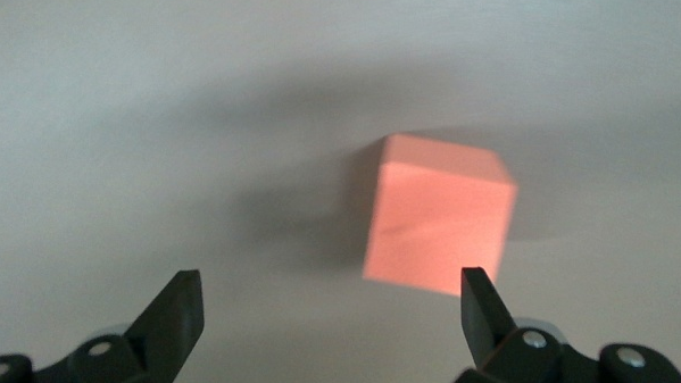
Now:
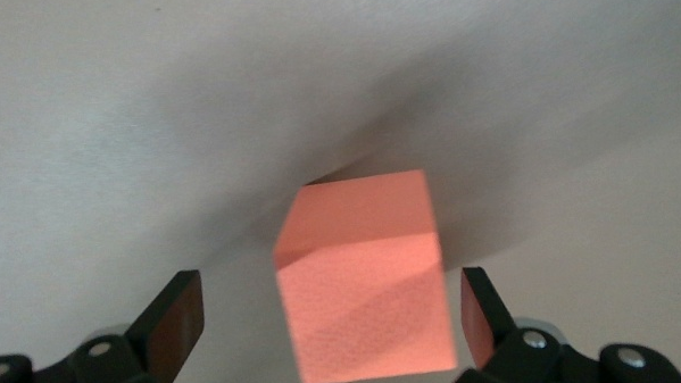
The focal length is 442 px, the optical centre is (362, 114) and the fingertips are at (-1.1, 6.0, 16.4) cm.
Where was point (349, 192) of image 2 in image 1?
[436, 146]
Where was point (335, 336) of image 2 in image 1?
[410, 242]
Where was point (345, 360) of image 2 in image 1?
[408, 264]
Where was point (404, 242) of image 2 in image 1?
[487, 186]
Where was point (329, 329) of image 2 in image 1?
[408, 231]
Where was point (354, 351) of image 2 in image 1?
[418, 260]
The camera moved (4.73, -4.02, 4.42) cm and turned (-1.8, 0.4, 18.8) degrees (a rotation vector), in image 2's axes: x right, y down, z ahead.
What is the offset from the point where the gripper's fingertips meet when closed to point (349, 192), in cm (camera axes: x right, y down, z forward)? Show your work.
In image 1: (436, 146)
Lens distortion: small
Without the rotation = (436, 146) rotated by (1.8, -0.4, -18.8) degrees = (437, 107)
Shift in x = 437 − 349 = 88 px
Pixels from centre = 437 − 362 = 75 px
Depth = (focal length × move right − pixels from centre × move ahead) ÷ shift = (442 × 4.73 − 75 × 4.42) ÷ 88 = (2090.66 − 331.5) ÷ 88 = 1759.16 ÷ 88 = 20.0 cm
Right of the camera = (x − centre x) × depth ÷ focal length = (349 − 362) × 20.0 ÷ 442 = -0.6 cm
Down from the camera = (y − centre y) × depth ÷ focal length = (192 − 114) × 20.0 ÷ 442 = 3.5 cm
Offset = (right, down, depth) − fingertips = (-0.6, 3.5, 20.0) − (-1.1, 6.0, 16.4) = (0.5, -2.5, 3.6) cm
Is that point where the fingertips would close? no
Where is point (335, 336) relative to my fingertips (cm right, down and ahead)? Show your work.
In image 1: (410, 242)
Lens distortion: small
Without the rotation = (410, 242) rotated by (1.8, -0.4, -18.8) degrees = (443, 206)
Shift in y = 206 − 336 = -130 px
Pixels from centre = 206 − 114 = 92 px
Depth = (focal length × move down − pixels from centre × move ahead) ÷ shift = (442 × (-4.02) − 92 × 4.42) ÷ (-130) = (-1776.84 − 406.64) ÷ (-130) = -2183.48 ÷ (-130) = 16.8 cm
Right of the camera ≈ -1.0 cm
Down from the camera ≈ 8.6 cm
Offset = (right, down, depth) − fingertips = (-1.0, 8.6, 16.8) − (-1.1, 6.0, 16.4) = (0.1, 2.6, 0.4) cm
Is that point where the fingertips would close? no
